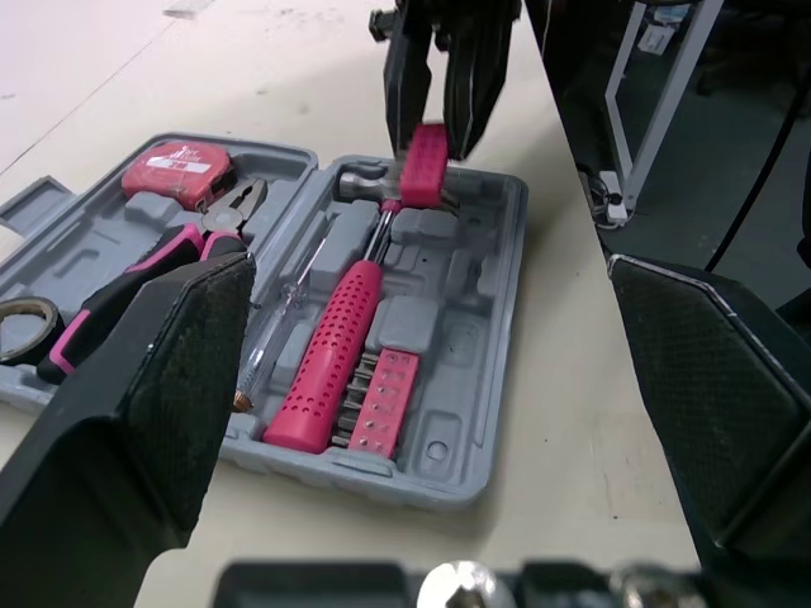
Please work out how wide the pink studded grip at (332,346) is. Around 2.2 centimeters across.
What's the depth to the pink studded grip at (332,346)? Looks like 20.6 centimeters.
